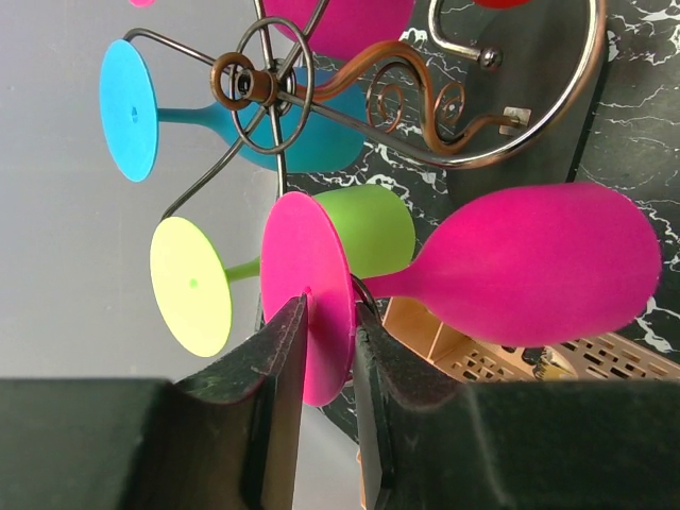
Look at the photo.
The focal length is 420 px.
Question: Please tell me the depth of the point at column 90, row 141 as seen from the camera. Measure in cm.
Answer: 49.1 centimetres

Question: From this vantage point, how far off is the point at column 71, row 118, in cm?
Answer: 46.9 centimetres

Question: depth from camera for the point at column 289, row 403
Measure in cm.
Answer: 10.0 centimetres

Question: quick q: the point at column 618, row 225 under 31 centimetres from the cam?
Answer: yep

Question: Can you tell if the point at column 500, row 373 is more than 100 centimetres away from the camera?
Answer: nope

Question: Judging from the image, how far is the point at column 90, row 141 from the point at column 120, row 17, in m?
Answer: 0.144 metres

